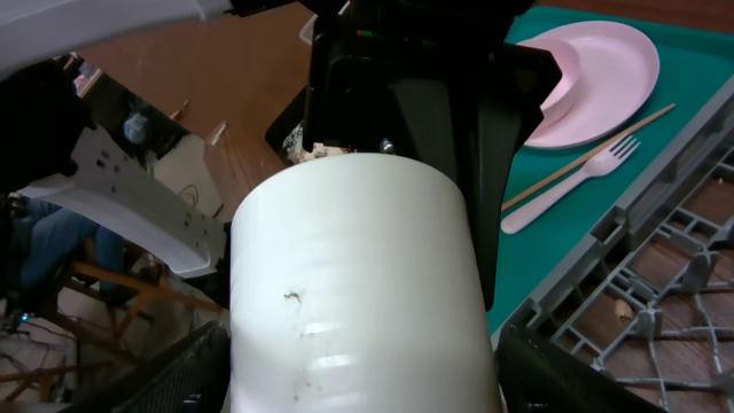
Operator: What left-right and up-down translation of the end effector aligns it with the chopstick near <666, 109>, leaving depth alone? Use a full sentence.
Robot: Centering the claw on the chopstick near <666, 109> means moving it 313mm right and 2mm up.
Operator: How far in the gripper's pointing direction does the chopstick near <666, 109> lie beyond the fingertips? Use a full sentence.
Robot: The forward distance from the fingertips along the approach axis to the chopstick near <666, 109> is 319mm.
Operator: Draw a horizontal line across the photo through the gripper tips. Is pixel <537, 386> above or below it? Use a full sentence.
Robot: Pixel <537, 386> appears below the gripper tips in the photo.
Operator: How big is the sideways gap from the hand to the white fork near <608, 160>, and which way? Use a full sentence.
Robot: The left/right gap between the gripper fingers and the white fork near <608, 160> measures 256mm right.
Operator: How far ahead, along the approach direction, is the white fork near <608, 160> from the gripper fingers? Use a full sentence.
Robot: The remaining forward travel before the fingers are even with the white fork near <608, 160> is 303mm.
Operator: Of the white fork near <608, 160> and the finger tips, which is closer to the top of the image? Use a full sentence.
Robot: The white fork near <608, 160> is nearer the top of the image than the finger tips.
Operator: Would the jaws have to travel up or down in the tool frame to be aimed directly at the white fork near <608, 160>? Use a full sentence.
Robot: In the end effector's frame, pointing straight at the white fork near <608, 160> requires the gripper to move down.
